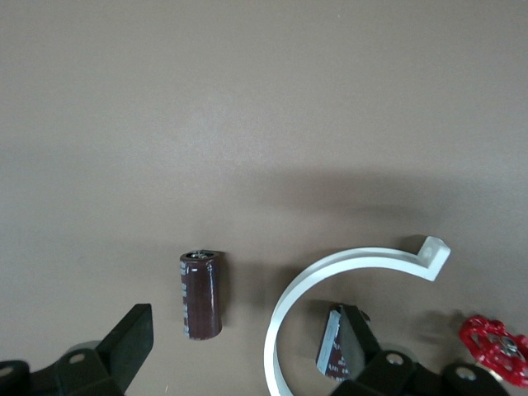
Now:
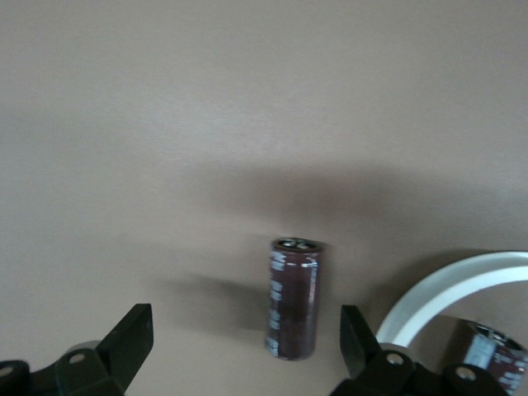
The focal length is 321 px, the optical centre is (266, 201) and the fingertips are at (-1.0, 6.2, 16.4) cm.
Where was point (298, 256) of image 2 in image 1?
[198, 264]
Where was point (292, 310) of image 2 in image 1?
[195, 303]
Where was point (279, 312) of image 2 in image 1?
[186, 305]
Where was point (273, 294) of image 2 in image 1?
[182, 292]
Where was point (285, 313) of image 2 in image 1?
[190, 306]
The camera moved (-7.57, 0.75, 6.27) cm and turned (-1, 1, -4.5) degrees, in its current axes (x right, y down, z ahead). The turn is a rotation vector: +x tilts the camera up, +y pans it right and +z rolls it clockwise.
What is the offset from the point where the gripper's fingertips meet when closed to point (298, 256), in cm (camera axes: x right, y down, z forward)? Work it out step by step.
In image 1: (198, 264)
Lens distortion: small
With the camera's turn undone = (198, 264) rotated by (1, -1, 4.5) degrees = (188, 253)
Disparity in x = 188 − 298 = -110 px
Pixels from centre = 188 − 266 = -78 px
Depth = (focal length × move right − pixels from centre × move ahead) ÷ disparity = (321 × (-7.57) − (-78) × 6.27) ÷ (-110) = (-2429.97 − (-489.06)) ÷ (-110) = -1940.91 ÷ (-110) = 17.6 cm
Right of the camera = (x − centre x) × depth ÷ focal length = (298 − 266) × 17.6 ÷ 321 = 1.8 cm
Down from the camera = (y − centre y) × depth ÷ focal length = (256 − 201) × 17.6 ÷ 321 = 3.0 cm
Offset = (right, down, depth) − fingertips = (1.8, 3.0, 17.6) − (-1.0, 6.2, 16.4) = (2.8, -3.2, 1.2) cm
Between the fingers? no
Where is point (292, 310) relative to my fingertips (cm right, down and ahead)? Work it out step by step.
In image 1: (195, 303)
Lens distortion: small
With the camera's turn undone = (195, 303) rotated by (1, -1, 4.5) degrees = (182, 291)
Disparity in x = 182 − 292 = -110 px
Pixels from centre = 182 − 266 = -84 px
Depth = (focal length × move right − pixels from centre × move ahead) ÷ disparity = (321 × (-7.57) − (-84) × 6.27) ÷ (-110) = (-2429.97 − (-526.68)) ÷ (-110) = -1903.29 ÷ (-110) = 17.3 cm
Right of the camera = (x − centre x) × depth ÷ focal length = (292 − 266) × 17.3 ÷ 321 = 1.4 cm
Down from the camera = (y − centre y) × depth ÷ focal length = (310 − 201) × 17.3 ÷ 321 = 5.9 cm
Offset = (right, down, depth) − fingertips = (1.4, 5.9, 17.3) − (-1.0, 6.2, 16.4) = (2.4, -0.3, 0.9) cm
Between the fingers? maybe
